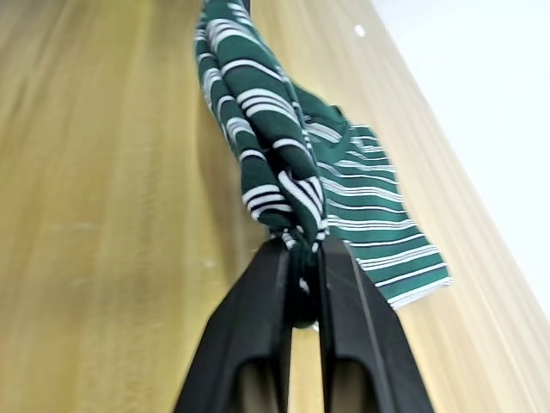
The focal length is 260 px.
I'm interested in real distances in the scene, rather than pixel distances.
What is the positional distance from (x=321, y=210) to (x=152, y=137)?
16.5cm

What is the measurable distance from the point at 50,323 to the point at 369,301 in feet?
0.49

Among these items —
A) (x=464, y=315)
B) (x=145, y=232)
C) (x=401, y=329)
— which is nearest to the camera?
(x=401, y=329)

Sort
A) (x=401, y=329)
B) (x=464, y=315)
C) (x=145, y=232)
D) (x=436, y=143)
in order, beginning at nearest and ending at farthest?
(x=401, y=329), (x=145, y=232), (x=464, y=315), (x=436, y=143)

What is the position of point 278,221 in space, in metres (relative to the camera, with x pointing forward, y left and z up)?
(0.085, -0.001, 0.000)

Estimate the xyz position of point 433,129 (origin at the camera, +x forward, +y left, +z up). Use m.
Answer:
(0.519, -0.311, 0.183)

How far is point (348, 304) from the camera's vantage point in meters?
0.06

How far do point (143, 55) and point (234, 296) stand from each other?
25.5cm

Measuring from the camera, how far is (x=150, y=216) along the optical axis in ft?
0.56

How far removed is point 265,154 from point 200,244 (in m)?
0.10

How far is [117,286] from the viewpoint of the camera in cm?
14.5

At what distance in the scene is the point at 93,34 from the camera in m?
0.22

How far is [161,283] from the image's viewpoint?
0.15m

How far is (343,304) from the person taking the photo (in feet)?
0.20

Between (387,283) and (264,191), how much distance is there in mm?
186

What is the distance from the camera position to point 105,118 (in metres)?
0.19

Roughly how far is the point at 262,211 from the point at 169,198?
117mm

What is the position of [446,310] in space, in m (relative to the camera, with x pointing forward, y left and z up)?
(0.285, -0.185, -0.097)

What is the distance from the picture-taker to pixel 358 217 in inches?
9.79

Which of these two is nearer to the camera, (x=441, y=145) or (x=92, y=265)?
(x=92, y=265)

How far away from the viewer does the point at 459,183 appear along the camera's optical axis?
1.567ft

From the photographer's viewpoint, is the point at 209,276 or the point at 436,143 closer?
the point at 209,276

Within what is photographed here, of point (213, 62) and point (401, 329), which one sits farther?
point (213, 62)
